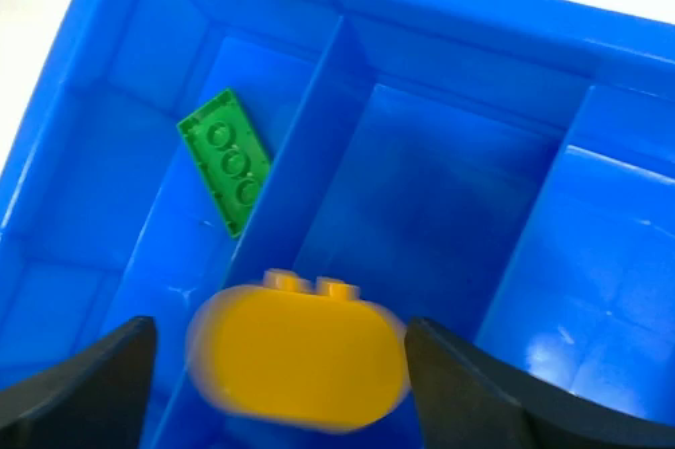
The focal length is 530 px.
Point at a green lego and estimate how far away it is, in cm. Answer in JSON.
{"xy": [232, 162], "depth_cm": 24.6}
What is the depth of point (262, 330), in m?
0.161
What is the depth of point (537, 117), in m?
0.192
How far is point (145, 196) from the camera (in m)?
0.257
